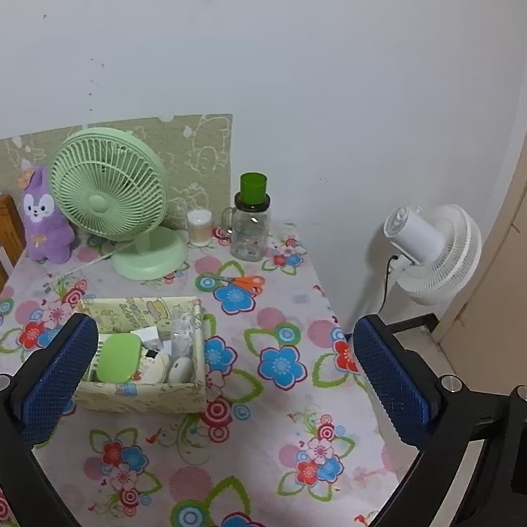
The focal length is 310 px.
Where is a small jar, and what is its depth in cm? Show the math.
Position in the image: (199, 226)
Endpoints: (199, 209), (199, 246)
Size in pixels = 246 - 209 = 37 px
Real size ≈ 8.7 cm
Depth = focal length * real size / size in pixels = 310 * 8.7 / 37 = 72.9 cm
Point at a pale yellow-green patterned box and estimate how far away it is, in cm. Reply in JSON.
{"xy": [137, 401], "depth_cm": 35.5}
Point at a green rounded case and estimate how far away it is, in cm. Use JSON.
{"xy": [118, 358], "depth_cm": 42.2}
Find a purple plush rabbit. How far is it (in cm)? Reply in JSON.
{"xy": [43, 218], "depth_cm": 60.9}
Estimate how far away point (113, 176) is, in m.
0.437
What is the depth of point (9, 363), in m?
0.428
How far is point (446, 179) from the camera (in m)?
0.799
